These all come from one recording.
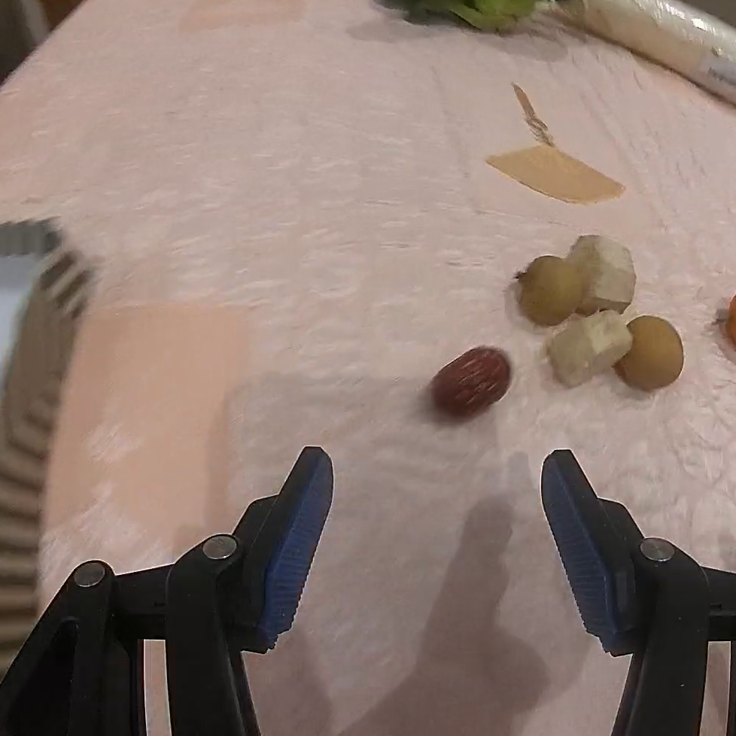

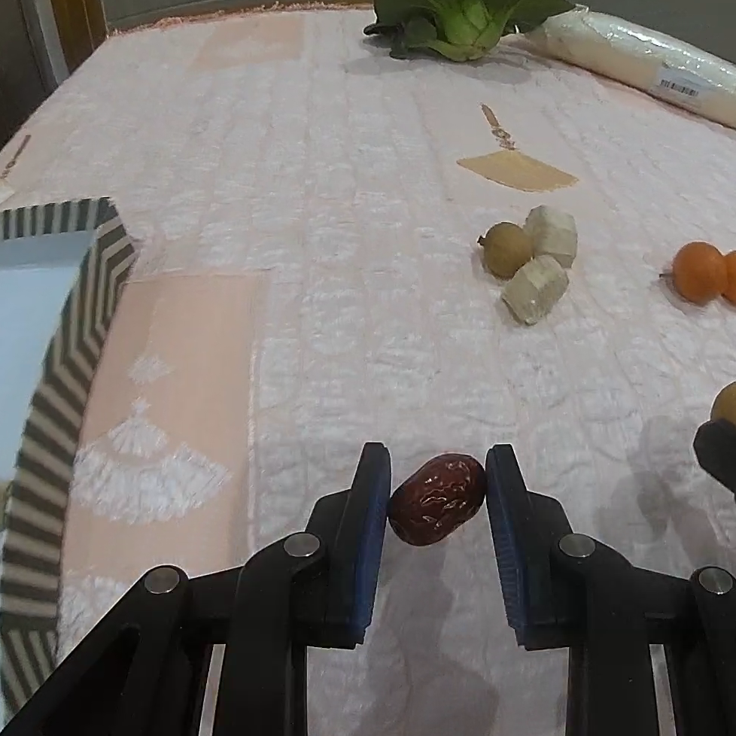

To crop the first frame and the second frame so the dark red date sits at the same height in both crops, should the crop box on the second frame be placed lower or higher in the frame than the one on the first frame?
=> lower
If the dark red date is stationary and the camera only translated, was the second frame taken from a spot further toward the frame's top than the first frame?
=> yes
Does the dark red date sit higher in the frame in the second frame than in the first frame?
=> no
